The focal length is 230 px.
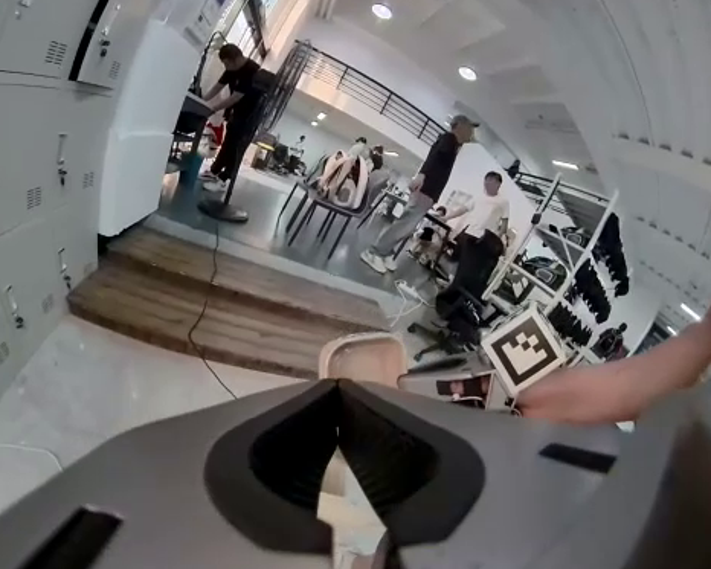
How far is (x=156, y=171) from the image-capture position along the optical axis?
932 millimetres

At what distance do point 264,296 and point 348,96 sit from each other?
629.7 centimetres

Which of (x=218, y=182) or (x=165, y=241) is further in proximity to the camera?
(x=218, y=182)

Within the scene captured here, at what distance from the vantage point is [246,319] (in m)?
1.125

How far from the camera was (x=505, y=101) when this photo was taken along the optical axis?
460.8 cm

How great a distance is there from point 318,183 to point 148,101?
1.327 m

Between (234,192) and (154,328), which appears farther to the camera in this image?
(234,192)

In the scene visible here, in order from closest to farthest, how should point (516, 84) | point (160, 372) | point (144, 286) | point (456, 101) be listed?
point (160, 372)
point (144, 286)
point (516, 84)
point (456, 101)

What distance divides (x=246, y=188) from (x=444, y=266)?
3.150 m

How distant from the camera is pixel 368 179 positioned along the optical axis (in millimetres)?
1647

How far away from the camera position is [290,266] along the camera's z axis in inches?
60.02

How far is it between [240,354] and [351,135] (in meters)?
6.388

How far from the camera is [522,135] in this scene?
530.4cm

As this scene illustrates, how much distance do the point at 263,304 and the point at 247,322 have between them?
14.4 cm

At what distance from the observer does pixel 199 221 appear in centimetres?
130.7

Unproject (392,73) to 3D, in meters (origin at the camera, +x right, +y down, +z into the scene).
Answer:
(1.133, -5.579, 4.736)

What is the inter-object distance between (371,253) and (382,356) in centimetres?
196.7

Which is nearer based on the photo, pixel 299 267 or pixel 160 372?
pixel 160 372

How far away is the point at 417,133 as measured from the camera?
5771 mm

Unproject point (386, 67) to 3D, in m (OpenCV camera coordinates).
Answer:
(0.970, -5.709, 4.632)

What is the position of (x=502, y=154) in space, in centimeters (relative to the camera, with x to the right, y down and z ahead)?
(465.7, -390.9, 593.1)

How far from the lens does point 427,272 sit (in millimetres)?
3266

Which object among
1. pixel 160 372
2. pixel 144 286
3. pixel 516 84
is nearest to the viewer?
pixel 160 372
